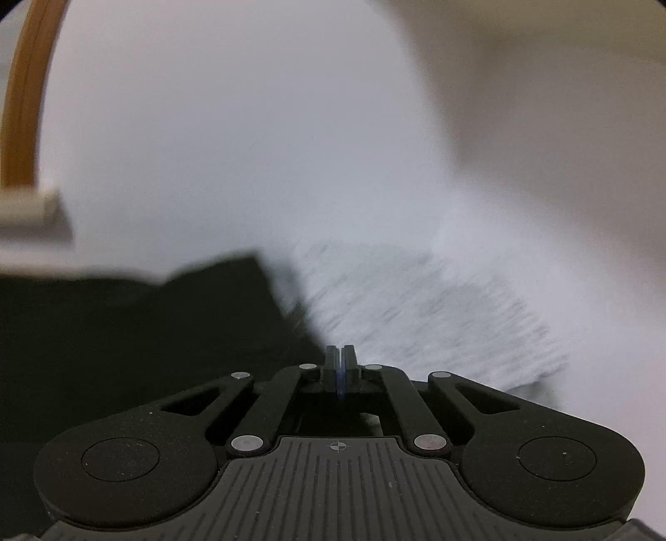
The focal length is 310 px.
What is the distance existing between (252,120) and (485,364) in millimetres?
355

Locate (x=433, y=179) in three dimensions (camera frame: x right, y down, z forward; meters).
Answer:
(0.142, -0.151, 0.442)

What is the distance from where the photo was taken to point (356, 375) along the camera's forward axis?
10.2 centimetres

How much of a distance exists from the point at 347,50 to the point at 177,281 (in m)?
0.341

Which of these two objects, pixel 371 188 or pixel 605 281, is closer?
pixel 605 281

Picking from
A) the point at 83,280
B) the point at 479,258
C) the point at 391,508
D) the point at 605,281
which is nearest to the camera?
the point at 391,508

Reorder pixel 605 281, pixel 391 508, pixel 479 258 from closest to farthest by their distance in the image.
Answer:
1. pixel 391 508
2. pixel 605 281
3. pixel 479 258

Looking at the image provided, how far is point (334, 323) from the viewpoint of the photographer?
0.812ft

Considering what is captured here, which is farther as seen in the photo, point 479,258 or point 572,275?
point 479,258

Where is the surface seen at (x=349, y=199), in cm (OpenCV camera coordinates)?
(1.2, -10.8, 41.3)

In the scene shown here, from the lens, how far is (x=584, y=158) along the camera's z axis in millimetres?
254

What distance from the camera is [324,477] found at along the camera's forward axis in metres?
0.048

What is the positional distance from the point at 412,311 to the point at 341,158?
223 mm

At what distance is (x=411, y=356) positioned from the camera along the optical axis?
0.757 ft

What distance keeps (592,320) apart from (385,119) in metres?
0.357

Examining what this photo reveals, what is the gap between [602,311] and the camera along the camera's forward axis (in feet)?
0.795

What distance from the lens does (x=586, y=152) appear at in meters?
0.250

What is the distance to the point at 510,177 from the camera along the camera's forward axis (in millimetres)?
353

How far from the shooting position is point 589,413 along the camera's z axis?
0.238 meters

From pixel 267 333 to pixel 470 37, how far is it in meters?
0.498

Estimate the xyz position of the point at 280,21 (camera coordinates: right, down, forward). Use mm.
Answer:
(-71, -307, 271)

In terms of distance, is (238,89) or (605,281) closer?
(605,281)

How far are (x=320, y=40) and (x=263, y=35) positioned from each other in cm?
7.0
